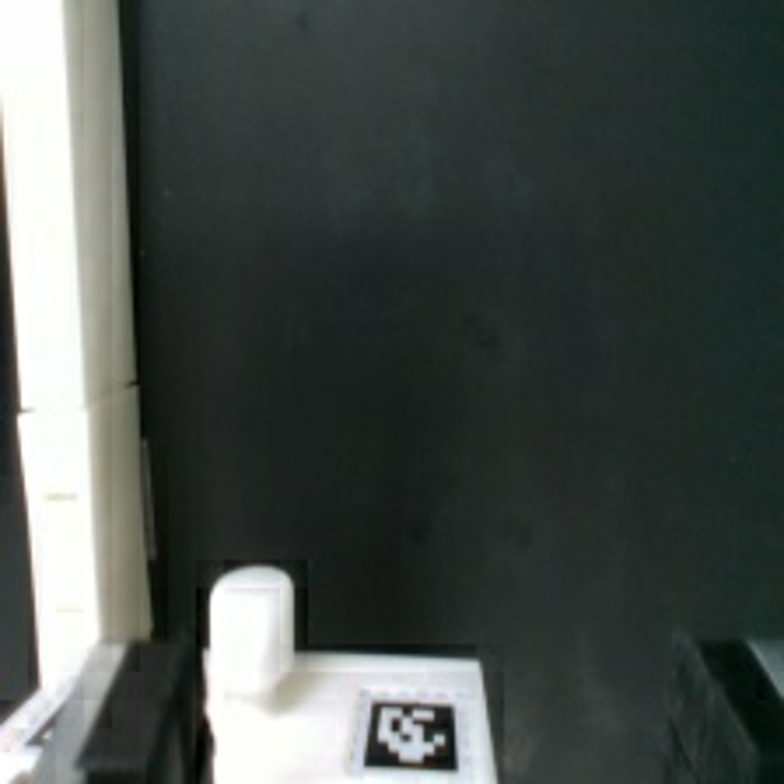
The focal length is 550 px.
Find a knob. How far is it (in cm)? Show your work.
Location: (253, 631)
Endpoints: (208, 631), (292, 631)
Apparent size = 292 - 208 = 84 px
Real size ≈ 2.0 cm
Distance = focal length * real size / apparent size = 550 * 2.0 / 84 = 13.1 cm
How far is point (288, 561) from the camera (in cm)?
19.8
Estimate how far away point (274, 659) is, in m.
0.14
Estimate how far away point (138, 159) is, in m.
0.19
